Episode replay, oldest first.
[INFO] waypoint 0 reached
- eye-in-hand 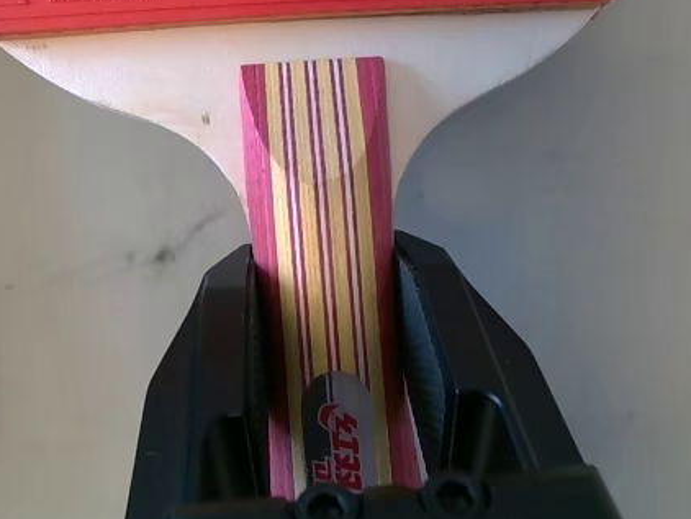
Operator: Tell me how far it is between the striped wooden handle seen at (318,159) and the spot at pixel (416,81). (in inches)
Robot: 0.9 in
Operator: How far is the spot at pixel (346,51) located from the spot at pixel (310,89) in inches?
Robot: 0.4 in
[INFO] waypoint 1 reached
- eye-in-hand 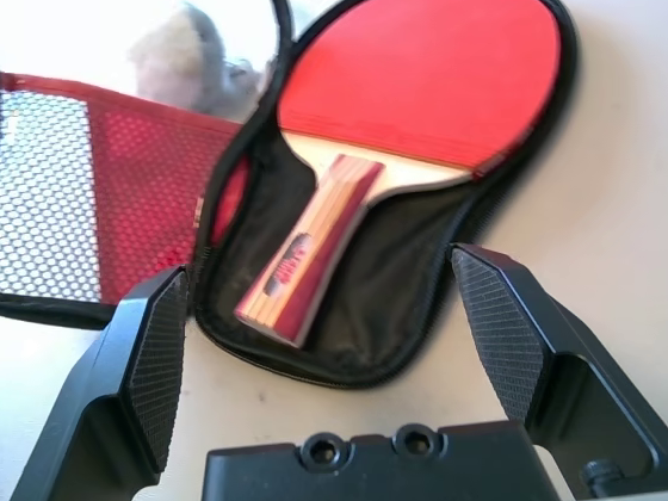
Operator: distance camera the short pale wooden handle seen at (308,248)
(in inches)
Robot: 8.5 in
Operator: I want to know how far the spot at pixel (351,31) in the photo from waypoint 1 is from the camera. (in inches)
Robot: 11.2 in
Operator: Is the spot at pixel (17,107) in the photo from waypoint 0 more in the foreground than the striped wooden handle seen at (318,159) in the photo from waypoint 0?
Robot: no
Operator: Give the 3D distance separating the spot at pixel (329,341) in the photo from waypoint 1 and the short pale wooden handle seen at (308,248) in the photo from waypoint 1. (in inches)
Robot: 1.7 in
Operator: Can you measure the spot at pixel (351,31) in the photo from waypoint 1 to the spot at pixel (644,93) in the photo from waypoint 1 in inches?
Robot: 6.4 in
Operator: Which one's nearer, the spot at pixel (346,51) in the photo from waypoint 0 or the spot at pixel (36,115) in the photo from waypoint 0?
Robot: the spot at pixel (346,51) in the photo from waypoint 0
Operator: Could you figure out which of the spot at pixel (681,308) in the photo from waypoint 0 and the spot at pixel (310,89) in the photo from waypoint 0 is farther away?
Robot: the spot at pixel (681,308) in the photo from waypoint 0
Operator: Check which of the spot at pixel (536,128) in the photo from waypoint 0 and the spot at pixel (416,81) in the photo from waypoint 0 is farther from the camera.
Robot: the spot at pixel (536,128) in the photo from waypoint 0
